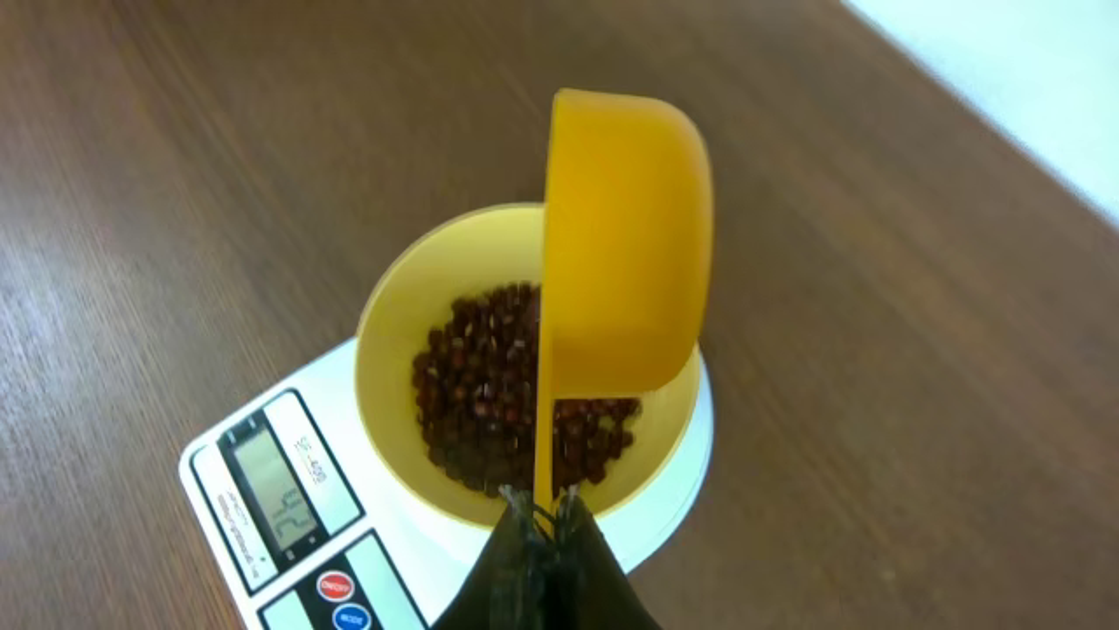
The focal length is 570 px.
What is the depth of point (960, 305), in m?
0.305
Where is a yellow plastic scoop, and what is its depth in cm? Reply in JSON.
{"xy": [626, 195], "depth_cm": 10.4}
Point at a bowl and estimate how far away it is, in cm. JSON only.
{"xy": [479, 252], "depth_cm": 23.3}
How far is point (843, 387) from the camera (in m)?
0.285
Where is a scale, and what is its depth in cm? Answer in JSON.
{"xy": [343, 559], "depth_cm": 22.9}
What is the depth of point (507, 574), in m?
0.066
